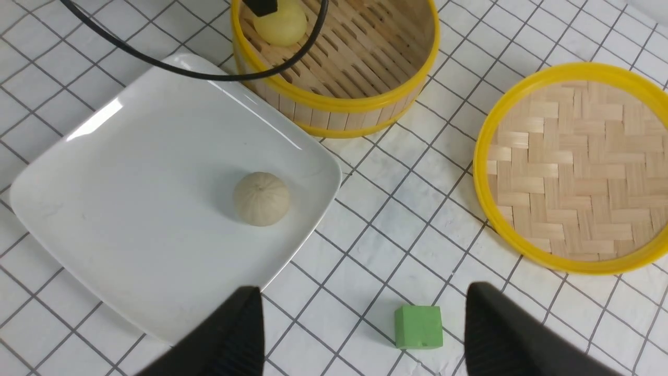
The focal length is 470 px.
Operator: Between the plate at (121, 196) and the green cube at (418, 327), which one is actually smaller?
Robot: the green cube
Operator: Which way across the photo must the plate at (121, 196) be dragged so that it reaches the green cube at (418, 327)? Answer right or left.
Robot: right
